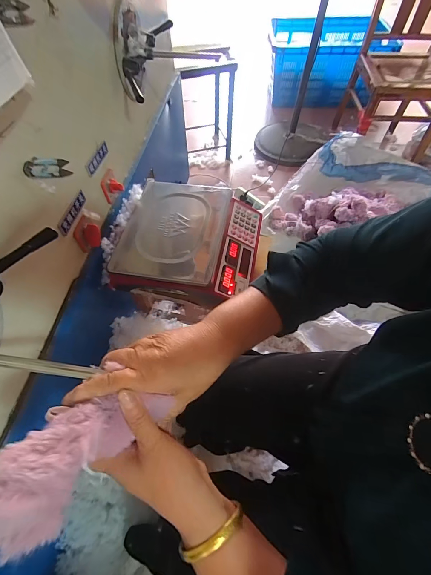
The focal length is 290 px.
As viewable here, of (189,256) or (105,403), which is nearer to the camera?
(105,403)

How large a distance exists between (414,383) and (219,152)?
1684 millimetres

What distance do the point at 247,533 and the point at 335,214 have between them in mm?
1225

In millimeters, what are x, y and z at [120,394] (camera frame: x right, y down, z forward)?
(-85, 96, 262)

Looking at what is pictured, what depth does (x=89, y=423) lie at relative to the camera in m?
0.236

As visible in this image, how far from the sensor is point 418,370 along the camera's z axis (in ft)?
0.682

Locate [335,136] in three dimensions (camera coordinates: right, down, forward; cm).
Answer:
(61.4, -76.8, 149.1)

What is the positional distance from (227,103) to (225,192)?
1.067 metres

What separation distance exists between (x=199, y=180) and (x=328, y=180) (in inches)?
27.36

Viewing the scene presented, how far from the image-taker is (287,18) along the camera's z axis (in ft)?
6.331

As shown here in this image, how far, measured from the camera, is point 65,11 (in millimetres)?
495

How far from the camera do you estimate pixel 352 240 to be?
0.353 metres

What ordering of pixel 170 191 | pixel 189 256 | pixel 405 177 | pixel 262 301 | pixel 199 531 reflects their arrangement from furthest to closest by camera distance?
1. pixel 405 177
2. pixel 170 191
3. pixel 189 256
4. pixel 262 301
5. pixel 199 531

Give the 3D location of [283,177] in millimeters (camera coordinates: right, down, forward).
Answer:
(369, -592, 1578)

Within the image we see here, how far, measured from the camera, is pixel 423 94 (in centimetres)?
136.6

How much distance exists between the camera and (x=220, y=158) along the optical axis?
166.4 cm

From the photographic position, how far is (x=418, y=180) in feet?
4.557

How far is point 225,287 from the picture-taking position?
63.7 cm

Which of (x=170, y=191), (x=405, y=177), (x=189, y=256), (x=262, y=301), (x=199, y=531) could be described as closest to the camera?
(x=199, y=531)

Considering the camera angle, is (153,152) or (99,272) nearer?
(99,272)

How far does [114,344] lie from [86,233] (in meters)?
0.274

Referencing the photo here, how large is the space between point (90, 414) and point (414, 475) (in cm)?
24.4

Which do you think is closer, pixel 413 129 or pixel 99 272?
pixel 99 272
